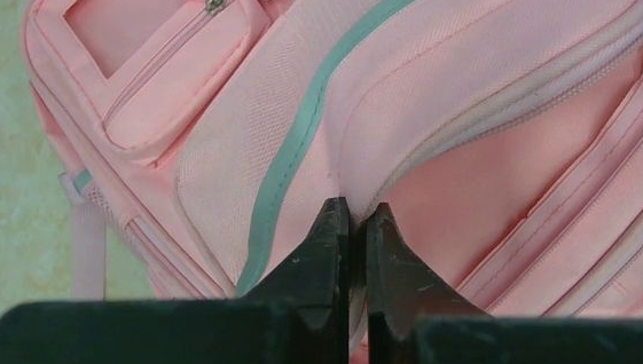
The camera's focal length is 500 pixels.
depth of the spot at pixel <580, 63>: 121 mm
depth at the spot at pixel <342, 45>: 166 mm
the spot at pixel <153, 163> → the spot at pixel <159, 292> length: 92 mm
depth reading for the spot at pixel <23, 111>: 465 mm
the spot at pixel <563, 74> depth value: 121 mm
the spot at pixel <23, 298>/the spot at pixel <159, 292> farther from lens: the spot at pixel <23, 298>
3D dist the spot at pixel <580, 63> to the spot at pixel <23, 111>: 482 mm
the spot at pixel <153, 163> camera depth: 277 mm
